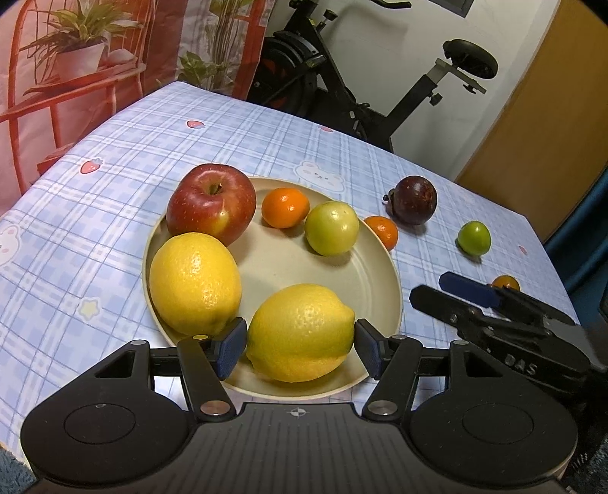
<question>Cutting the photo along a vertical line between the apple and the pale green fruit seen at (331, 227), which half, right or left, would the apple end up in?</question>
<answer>left</answer>
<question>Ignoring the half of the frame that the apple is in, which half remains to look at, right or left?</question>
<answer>right</answer>
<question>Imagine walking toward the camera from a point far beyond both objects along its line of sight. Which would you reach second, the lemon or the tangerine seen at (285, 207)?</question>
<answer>the lemon</answer>
